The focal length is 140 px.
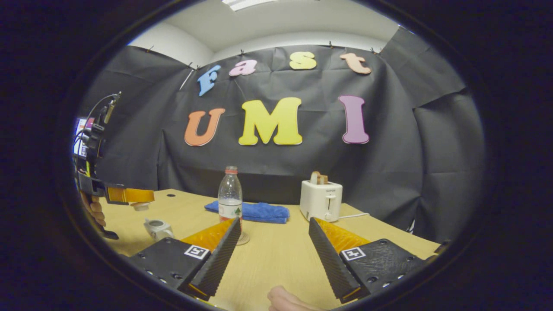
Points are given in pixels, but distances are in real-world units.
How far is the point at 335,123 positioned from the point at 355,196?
44.7 centimetres

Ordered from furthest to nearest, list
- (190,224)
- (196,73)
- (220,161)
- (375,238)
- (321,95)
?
(196,73), (220,161), (321,95), (190,224), (375,238)

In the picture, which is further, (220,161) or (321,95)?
(220,161)

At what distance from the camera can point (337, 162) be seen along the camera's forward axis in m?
0.649

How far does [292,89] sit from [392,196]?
0.909 metres

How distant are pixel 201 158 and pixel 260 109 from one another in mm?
518

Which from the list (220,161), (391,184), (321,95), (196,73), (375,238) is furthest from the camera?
(196,73)

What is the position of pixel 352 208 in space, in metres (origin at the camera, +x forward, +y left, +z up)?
(0.582, -0.377, -0.283)

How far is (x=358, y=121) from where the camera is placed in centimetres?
59.7

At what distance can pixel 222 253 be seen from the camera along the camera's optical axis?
0.242 ft

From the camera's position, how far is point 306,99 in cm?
71.5

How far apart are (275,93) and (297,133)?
33.9cm

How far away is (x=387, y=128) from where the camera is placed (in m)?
0.558

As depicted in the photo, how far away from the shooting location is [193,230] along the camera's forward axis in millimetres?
305

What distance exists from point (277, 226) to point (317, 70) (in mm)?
1031

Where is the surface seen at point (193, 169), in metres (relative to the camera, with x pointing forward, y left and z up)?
(0.824, 0.581, -0.080)

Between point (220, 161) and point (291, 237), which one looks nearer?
point (291, 237)

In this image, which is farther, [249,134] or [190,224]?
[249,134]

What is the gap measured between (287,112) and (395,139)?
63.0 cm

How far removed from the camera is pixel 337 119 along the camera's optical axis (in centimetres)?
63.8

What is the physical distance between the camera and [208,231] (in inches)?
3.89

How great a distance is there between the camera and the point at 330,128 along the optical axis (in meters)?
0.653

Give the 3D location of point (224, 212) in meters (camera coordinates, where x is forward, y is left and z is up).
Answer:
(0.297, 0.130, -0.148)
